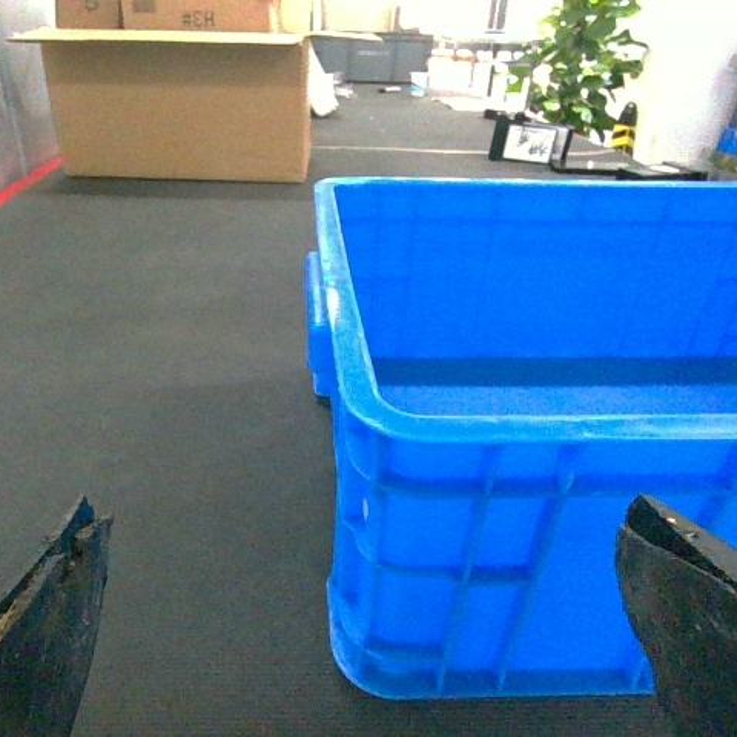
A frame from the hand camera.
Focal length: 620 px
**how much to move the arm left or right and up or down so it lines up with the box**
8 centimeters to the right, then 13 centimeters down

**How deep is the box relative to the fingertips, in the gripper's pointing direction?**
10 centimeters

